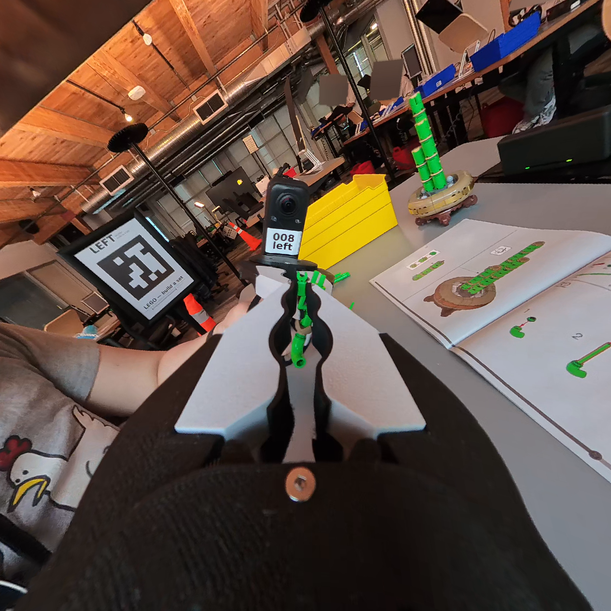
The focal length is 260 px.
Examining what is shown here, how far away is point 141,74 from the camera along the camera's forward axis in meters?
4.269

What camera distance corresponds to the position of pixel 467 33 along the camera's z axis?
1754 mm

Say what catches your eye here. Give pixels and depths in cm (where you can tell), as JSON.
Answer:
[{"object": "built bamboo model", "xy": [430, 158], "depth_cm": 38.7}, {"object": "green stem", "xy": [301, 297]}]

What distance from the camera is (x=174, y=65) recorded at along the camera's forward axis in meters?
4.527

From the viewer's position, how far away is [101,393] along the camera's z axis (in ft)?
1.200

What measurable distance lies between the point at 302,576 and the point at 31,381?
0.401 meters

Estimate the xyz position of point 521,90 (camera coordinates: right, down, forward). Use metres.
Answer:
(1.685, -1.677, 1.997)

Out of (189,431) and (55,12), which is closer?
(189,431)

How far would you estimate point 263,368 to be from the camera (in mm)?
81

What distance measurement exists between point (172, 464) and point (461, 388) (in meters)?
0.220

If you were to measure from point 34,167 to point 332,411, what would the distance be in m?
7.018

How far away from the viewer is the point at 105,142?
4.708 m

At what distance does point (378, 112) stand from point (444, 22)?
76.91 inches

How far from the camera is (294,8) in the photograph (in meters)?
4.880

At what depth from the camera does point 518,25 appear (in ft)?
4.804

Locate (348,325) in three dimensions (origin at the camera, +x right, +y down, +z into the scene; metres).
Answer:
(0.017, 0.008, 0.099)

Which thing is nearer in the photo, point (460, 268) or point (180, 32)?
point (460, 268)

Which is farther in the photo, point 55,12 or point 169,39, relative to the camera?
point 169,39
